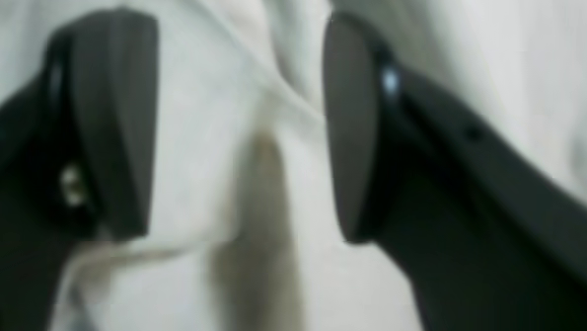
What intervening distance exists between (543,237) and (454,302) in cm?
2.3

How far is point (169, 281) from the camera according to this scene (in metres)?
0.163

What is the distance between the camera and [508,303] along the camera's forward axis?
0.228 feet

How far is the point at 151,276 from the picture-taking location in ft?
0.531

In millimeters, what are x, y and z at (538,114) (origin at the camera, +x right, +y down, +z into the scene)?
(74, -17, 173)

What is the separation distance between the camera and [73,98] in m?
0.081

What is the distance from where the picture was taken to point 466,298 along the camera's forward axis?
79 millimetres

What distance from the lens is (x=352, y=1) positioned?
6.03 inches

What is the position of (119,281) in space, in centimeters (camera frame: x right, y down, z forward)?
(-5.1, 3.3, 16.0)

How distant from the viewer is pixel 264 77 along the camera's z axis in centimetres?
15.0

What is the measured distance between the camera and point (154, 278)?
162 mm

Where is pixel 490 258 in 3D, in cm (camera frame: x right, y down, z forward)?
(2.4, 1.1, 7.1)

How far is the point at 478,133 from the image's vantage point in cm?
8.1
